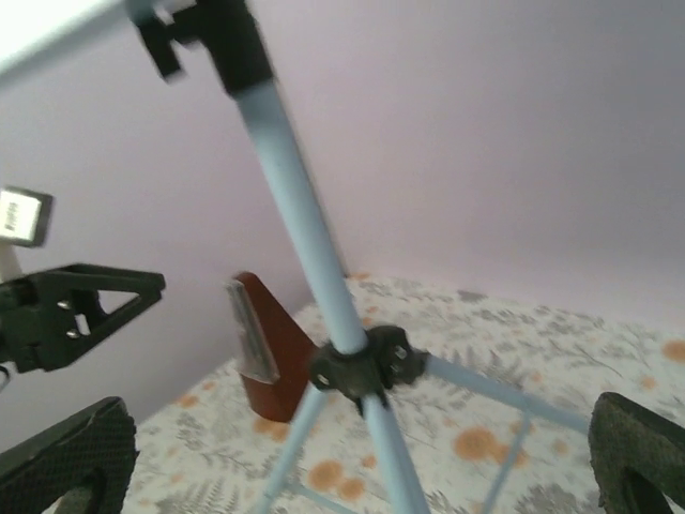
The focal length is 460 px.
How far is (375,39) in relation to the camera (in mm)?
660

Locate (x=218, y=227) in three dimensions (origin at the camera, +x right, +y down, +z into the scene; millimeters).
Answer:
(-224, -53, 841)

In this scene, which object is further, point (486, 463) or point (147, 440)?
point (147, 440)

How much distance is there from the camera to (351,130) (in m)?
0.789

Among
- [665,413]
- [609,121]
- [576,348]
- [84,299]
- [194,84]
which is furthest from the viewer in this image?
[194,84]

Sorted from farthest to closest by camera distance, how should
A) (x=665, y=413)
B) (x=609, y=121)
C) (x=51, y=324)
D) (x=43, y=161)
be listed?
(x=43, y=161)
(x=609, y=121)
(x=665, y=413)
(x=51, y=324)

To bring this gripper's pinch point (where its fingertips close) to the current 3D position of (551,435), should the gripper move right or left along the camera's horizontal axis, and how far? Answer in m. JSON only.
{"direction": "right", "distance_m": 0.215}

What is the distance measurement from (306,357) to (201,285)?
11.38 inches

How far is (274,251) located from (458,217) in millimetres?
383

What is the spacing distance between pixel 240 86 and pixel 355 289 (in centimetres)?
73.0

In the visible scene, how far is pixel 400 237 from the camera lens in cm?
83.2

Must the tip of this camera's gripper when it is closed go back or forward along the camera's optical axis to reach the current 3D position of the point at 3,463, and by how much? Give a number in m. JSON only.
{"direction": "back", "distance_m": 0.027}

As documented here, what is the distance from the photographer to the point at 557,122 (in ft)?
1.724

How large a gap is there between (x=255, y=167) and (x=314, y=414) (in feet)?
2.118

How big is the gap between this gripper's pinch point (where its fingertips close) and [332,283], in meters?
0.149

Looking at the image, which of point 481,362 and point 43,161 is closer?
point 481,362

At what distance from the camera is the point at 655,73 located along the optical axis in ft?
1.419

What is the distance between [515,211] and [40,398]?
74.5 centimetres

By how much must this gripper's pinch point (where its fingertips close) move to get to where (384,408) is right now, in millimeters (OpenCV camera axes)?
(18, 46, 149)

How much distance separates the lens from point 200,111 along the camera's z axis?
0.797m

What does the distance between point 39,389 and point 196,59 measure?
0.576 m

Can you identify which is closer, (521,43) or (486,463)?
(486,463)

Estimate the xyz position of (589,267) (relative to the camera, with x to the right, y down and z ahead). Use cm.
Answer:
(32.1, 1.3, 58.5)

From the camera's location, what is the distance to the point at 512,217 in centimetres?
63.6

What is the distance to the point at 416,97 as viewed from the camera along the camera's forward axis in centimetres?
65.7

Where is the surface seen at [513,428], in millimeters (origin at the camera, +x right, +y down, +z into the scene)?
(187, 188, 495)

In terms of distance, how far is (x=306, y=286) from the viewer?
3.197 ft
